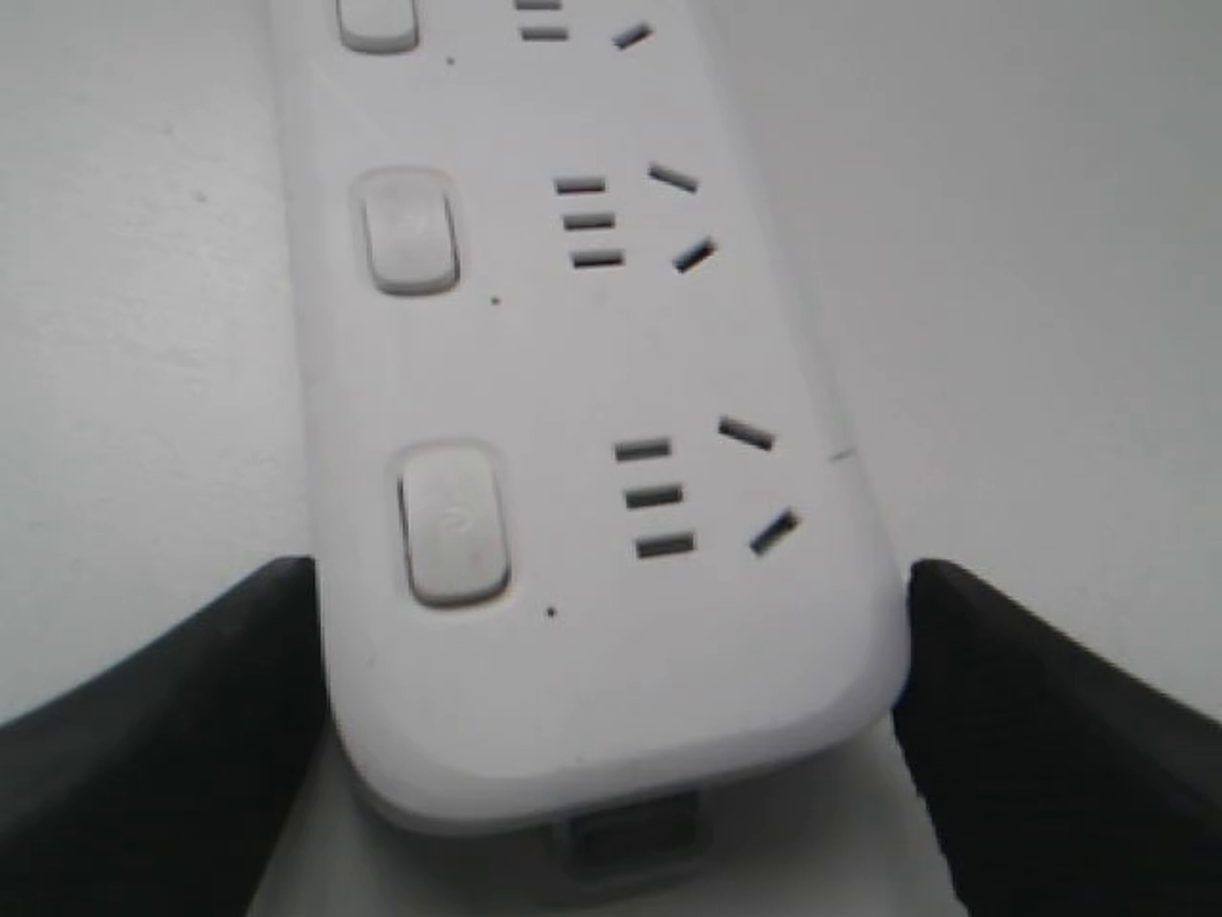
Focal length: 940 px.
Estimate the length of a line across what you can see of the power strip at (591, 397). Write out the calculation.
Physical span ≈ 6.8 cm
Endpoints: (307, 422), (827, 378)
Apparent span = √((827 − 307)² + (422 − 378)²) = 522 px
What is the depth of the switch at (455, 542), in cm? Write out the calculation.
Physical span ≈ 1.9 cm
Endpoints: (441, 445), (464, 604)
Apparent span = √((464 − 441)² + (604 − 445)²) = 161 px
Depth = focal length × physical span ÷ apparent span = 940 × 1.9 ÷ 161 = 11.1 cm
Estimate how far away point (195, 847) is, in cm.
8.6
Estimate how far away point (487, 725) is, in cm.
10.0
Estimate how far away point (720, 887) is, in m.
0.127
